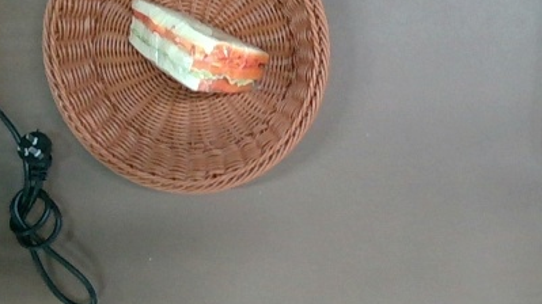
If this photo were printed as a transparency, would the sandwich at pixel (x=189, y=49) appear on the right or left when viewed face-down?
[1] right
[2] left
[1]

If the robot was trying to centre the sandwich at pixel (x=189, y=49), did its aim overshoot to the right?
[1] no
[2] yes
[2]

